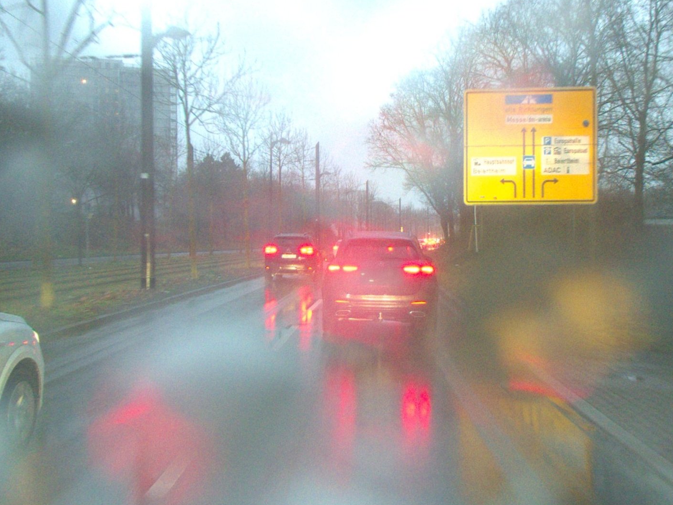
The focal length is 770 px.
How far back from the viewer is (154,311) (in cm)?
1625

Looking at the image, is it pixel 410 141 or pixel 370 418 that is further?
pixel 410 141

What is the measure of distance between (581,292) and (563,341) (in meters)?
7.82

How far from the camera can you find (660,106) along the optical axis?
1948cm

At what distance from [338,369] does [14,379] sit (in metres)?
6.85

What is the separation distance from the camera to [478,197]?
20676mm

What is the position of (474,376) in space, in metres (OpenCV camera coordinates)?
(2.01, 1.72, 11.18)

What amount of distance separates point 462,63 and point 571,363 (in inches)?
489

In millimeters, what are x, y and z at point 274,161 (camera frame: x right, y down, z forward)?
(-3528, -4931, 44032)

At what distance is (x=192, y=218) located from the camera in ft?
81.9

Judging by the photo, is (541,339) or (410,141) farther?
(410,141)

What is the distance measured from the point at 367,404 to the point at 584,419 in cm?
1107

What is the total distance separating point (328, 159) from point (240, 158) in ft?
46.1

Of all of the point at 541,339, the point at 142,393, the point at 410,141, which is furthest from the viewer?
the point at 410,141

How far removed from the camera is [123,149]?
44.7 m

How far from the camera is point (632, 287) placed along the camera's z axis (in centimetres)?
1974

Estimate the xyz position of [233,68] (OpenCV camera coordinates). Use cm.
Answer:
(-325, -553, 2448)

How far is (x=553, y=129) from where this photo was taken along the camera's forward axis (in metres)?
20.3

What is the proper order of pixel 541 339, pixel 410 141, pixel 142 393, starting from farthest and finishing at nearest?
1. pixel 410 141
2. pixel 541 339
3. pixel 142 393

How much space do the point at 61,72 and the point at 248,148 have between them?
65.3 ft

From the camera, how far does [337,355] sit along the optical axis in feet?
37.2

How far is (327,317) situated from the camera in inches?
450

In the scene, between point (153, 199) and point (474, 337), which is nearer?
point (474, 337)
